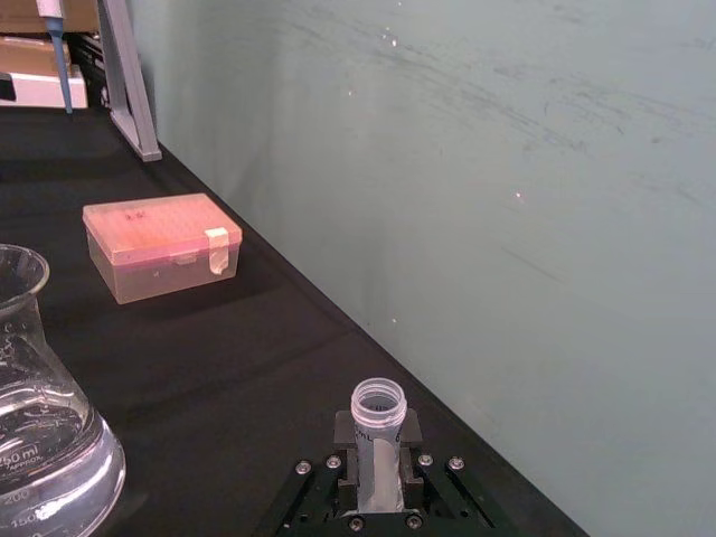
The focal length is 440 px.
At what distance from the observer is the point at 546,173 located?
0.610 metres

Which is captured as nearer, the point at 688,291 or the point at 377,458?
the point at 377,458

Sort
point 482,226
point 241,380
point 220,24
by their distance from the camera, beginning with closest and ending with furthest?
point 241,380 < point 482,226 < point 220,24

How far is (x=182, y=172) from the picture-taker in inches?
23.43

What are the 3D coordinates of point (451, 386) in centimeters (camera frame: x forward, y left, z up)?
(84.3, -18.2, -22.4)

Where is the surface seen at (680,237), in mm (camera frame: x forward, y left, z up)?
(514, -382, 37)

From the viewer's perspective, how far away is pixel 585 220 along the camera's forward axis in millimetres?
589

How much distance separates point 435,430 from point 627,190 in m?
0.404

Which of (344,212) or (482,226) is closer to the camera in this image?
(482,226)

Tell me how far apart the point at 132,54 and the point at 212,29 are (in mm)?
673

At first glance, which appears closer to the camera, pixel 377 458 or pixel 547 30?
pixel 377 458

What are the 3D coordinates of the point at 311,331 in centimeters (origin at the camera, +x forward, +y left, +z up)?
(40.7, 4.1, -5.7)

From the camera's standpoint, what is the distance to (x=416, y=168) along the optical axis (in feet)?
2.516

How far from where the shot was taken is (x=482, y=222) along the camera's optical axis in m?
0.702

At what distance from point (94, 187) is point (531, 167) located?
0.572m

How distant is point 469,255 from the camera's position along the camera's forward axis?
73.7cm

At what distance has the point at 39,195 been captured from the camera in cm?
48.1

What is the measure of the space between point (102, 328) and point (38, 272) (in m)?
0.197

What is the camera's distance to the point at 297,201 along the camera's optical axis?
103.6 cm

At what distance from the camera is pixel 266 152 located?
107.6cm

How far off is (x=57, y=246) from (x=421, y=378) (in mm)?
681

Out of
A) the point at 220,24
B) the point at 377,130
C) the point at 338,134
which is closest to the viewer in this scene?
the point at 377,130

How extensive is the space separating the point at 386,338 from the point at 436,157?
39.8cm
